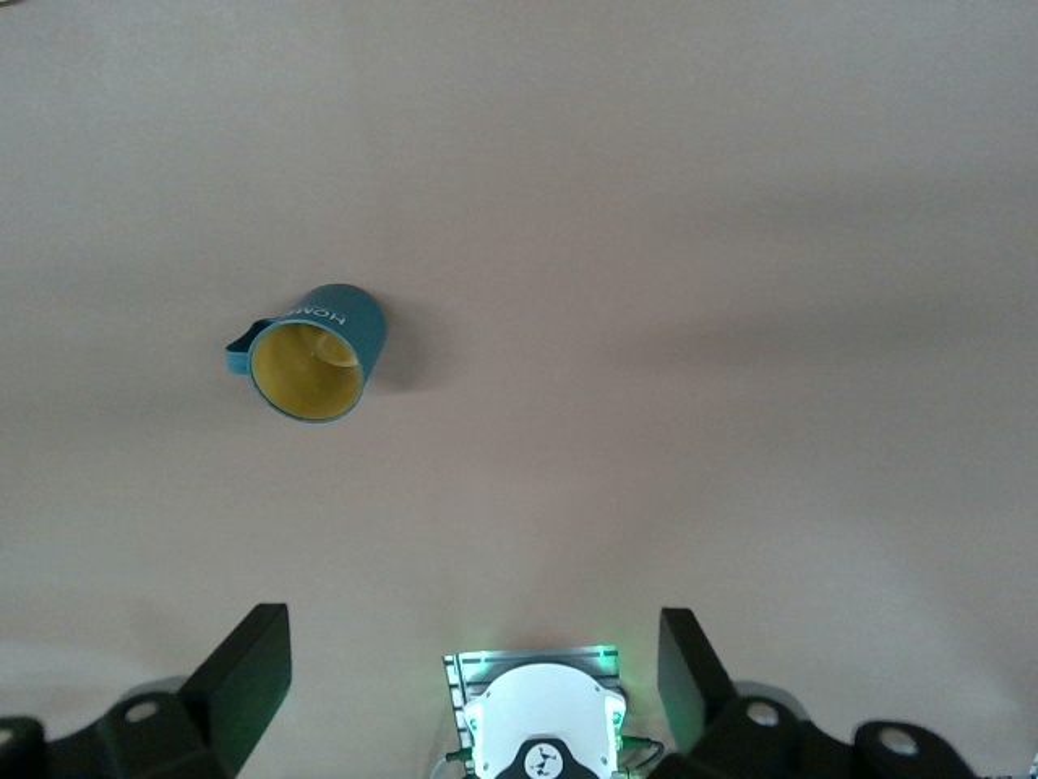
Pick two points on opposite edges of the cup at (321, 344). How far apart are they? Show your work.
Actual size ≈ 11.8 cm
Edges: (266, 399), (371, 295)
Size in pixels = √((371 − 266)² + (399 − 295)²) = 148 px
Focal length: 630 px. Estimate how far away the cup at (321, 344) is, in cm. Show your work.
Distance from the camera = focal length × actual size / size in pixels = 630 × 11.8 / 148 = 50.2 cm
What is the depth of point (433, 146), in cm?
46.9
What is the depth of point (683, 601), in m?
0.67
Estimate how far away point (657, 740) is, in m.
0.77
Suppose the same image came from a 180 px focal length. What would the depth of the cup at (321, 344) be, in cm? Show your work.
Distance from the camera = focal length × actual size / size in pixels = 180 × 11.8 / 148 = 14.4 cm
